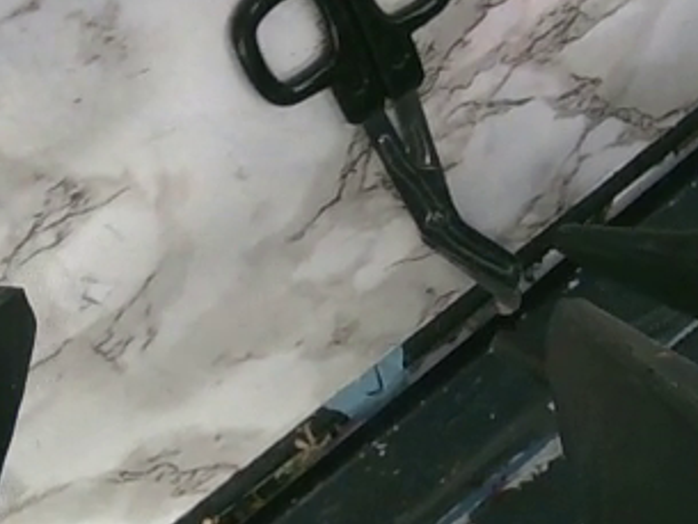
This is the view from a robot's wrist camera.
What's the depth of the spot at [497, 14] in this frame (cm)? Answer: 25.1
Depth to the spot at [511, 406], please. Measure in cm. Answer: 34.0
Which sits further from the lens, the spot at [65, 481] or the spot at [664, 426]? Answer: spot at [65, 481]
